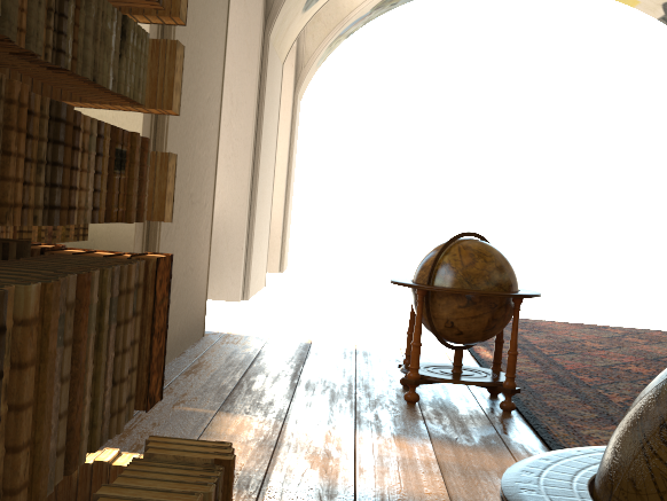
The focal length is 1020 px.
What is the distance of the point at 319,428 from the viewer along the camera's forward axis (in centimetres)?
707

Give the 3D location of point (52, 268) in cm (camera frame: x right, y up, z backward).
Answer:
(-84, -6, -301)

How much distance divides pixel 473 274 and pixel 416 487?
9.37 feet

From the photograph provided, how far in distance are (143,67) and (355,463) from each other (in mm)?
3332

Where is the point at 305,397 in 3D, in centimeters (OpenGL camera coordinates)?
(-23, -119, -820)

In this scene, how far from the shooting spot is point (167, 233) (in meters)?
8.74

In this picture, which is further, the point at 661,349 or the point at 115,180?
the point at 661,349

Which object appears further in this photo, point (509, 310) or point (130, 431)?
point (509, 310)

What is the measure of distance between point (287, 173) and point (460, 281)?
15.9m

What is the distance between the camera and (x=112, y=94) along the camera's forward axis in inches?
132

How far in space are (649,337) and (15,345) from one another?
14295mm

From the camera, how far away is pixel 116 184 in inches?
123

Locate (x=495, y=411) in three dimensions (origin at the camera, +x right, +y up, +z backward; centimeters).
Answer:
(133, -132, -833)

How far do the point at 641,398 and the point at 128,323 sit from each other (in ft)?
6.19

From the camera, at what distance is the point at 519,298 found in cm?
824

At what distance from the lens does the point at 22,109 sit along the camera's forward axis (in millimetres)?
2231

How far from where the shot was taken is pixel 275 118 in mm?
18535

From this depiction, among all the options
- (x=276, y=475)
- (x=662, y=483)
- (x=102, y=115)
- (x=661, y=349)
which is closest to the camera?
(x=662, y=483)

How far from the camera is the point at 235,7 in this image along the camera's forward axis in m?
15.6

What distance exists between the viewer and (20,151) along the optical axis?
7.34 feet

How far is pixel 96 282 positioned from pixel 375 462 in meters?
3.60

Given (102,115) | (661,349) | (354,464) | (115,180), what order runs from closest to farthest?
1. (115,180)
2. (354,464)
3. (102,115)
4. (661,349)

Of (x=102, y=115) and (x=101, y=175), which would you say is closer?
(x=101, y=175)
